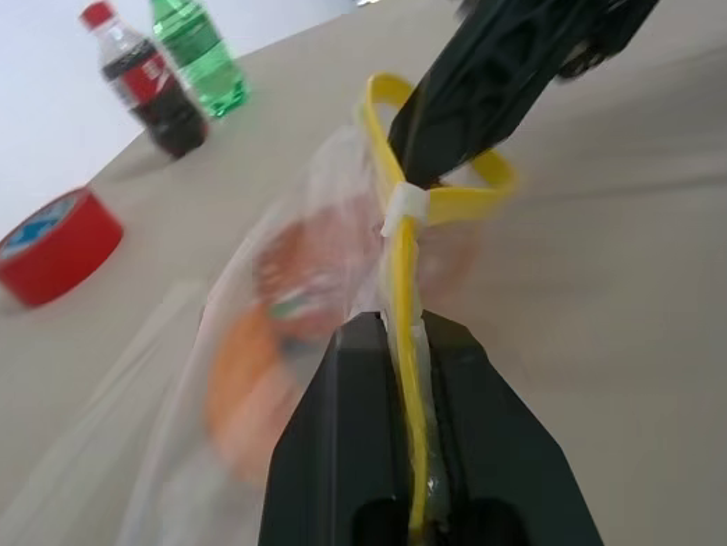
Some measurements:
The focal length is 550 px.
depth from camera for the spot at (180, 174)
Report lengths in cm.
It's about 51.8 centimetres away.
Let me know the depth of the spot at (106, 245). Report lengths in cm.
Close to 45.1 centimetres.
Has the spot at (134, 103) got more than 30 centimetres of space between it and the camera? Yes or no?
Yes.
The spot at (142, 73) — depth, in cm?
I'd say 50.4 centimetres.
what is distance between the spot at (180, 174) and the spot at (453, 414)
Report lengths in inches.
It comes to 19.7 inches.
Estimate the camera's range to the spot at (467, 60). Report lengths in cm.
Approximately 13.2 centimetres.
